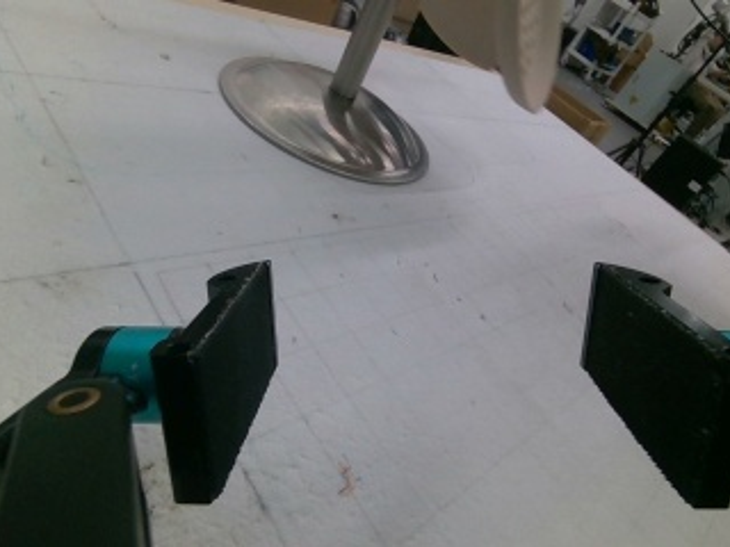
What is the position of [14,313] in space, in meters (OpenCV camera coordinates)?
(-0.103, 0.012, 0.148)

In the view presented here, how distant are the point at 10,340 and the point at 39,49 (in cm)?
18.8

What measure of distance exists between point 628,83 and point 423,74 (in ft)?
12.685

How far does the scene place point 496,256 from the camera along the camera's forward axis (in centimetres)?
29.9

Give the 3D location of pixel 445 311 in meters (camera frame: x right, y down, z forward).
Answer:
(0.039, 0.018, 0.238)

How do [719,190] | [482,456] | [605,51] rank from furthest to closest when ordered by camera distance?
[605,51], [719,190], [482,456]

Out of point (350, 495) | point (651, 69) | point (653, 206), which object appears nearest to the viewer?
point (350, 495)

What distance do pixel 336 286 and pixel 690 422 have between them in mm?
159

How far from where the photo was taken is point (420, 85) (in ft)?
1.645

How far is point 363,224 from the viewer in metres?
0.264

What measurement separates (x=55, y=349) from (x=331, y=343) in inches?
3.54

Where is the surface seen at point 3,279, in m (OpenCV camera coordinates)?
(-0.111, 0.002, 0.154)

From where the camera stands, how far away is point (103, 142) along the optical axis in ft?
0.727

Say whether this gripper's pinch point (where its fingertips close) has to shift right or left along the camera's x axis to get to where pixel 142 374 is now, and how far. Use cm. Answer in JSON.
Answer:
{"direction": "left", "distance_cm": 4.8}

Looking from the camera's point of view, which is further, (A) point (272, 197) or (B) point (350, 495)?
(A) point (272, 197)

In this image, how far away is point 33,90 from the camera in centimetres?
22.9

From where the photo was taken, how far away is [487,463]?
7.05 inches

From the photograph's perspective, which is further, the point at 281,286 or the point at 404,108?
the point at 404,108

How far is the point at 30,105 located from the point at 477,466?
0.240 m

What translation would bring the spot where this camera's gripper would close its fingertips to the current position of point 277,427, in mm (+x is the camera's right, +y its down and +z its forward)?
(-42, 42, 44)

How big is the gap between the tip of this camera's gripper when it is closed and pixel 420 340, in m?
0.105

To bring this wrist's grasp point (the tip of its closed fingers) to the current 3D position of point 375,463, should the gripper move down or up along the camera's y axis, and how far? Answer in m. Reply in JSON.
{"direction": "down", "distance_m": 0.056}

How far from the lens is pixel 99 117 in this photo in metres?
0.235

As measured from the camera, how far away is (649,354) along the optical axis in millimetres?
81

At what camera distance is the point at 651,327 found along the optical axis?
0.264 feet

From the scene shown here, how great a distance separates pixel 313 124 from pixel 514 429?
0.684 ft

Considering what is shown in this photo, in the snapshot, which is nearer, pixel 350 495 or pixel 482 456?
pixel 350 495
